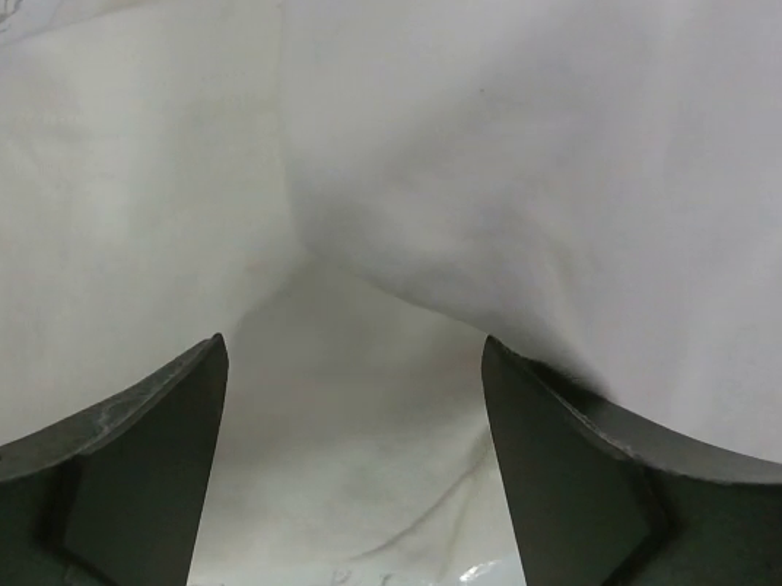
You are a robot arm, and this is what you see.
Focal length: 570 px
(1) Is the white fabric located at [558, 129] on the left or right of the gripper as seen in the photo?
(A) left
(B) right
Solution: B
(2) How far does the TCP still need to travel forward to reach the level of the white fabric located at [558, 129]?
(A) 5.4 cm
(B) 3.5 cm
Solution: A
